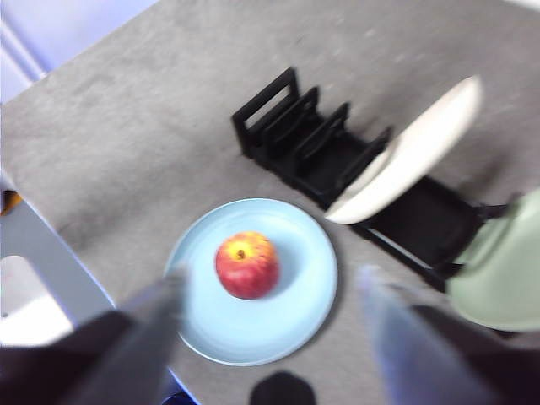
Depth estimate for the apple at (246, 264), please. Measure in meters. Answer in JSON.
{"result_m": 0.394}
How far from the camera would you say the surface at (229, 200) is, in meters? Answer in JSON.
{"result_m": 0.522}
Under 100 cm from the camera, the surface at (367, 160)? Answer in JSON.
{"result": true}
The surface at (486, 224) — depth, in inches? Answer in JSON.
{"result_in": 17.1}
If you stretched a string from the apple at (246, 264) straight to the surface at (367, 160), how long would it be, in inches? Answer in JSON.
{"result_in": 8.0}
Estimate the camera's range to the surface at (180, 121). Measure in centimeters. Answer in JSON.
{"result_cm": 61.1}
